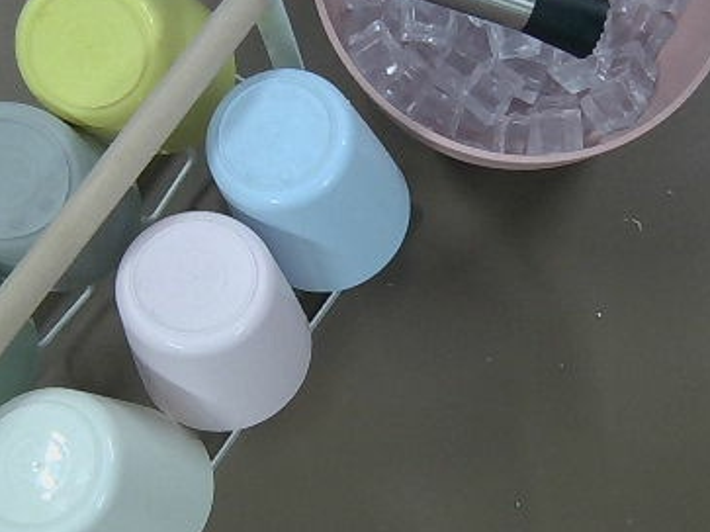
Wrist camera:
Estimate the camera's range to the spot at pixel (302, 435). [mm] A rough figure will do.
Answer: 479 mm or so.
Report the depth value at the spot at pixel (693, 208). [mm] A rough figure will do.
Answer: I'd say 492 mm.
Could you check which is nearer to the camera, the spot at pixel (88, 6) or the spot at pixel (454, 153)?
Answer: Looks like the spot at pixel (88, 6).
Guess how far the spot at pixel (386, 327) is from the lens. [mm] A rough figure will do.
Answer: The camera is 487 mm from the spot at pixel (386, 327).
From the camera, how far is the spot at pixel (388, 399) in mm? A rough figure will do.
Answer: Looks like 480 mm.
